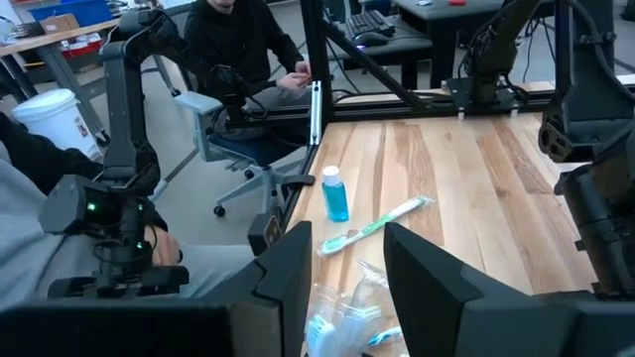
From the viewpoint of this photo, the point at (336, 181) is 46.4 centimetres away.
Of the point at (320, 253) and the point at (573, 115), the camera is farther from the point at (320, 253).
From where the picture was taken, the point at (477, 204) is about 48.9 centimetres away.
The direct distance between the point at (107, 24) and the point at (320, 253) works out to 397.1 centimetres.
